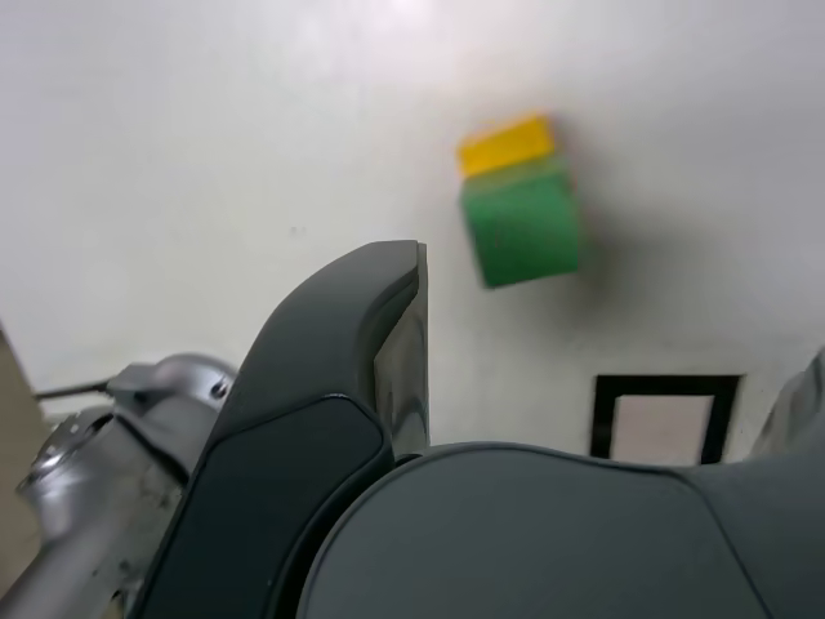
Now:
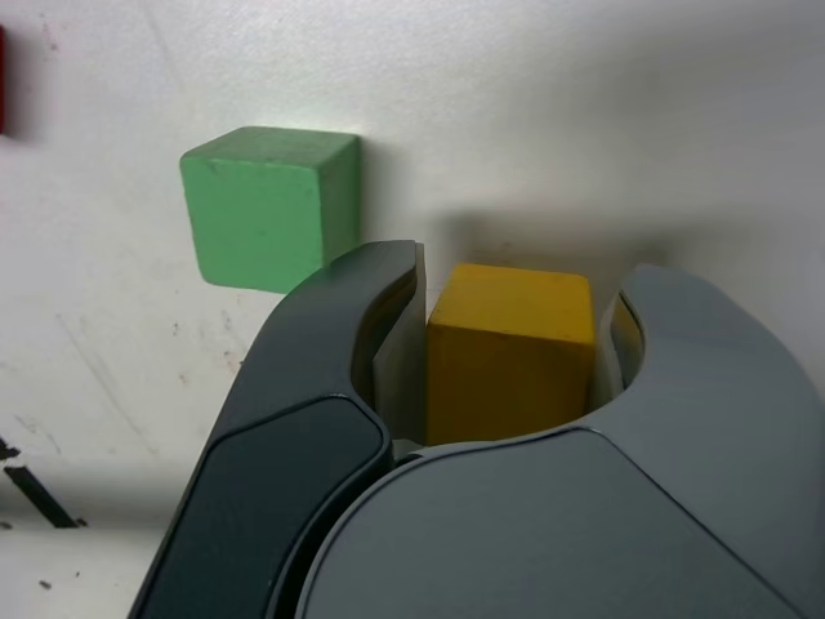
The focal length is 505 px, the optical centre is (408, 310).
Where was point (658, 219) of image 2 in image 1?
out of view
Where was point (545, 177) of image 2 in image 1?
out of view
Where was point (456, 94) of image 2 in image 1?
out of view
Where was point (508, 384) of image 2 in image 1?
out of view
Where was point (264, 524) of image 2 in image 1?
on the gripper
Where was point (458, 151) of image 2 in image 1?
out of view
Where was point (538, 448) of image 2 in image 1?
on the gripper
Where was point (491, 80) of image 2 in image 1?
out of view
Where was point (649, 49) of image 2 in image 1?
out of view
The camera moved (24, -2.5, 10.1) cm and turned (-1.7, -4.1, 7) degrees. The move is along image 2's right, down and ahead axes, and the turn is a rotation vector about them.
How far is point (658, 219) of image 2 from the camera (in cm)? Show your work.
Same point in image 1: out of view, so can't triangulate
Depth by eye ≈ 16.1 cm
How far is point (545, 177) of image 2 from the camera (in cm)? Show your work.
Same point in image 1: out of view, so can't triangulate
Depth by eye ≈ 16.0 cm
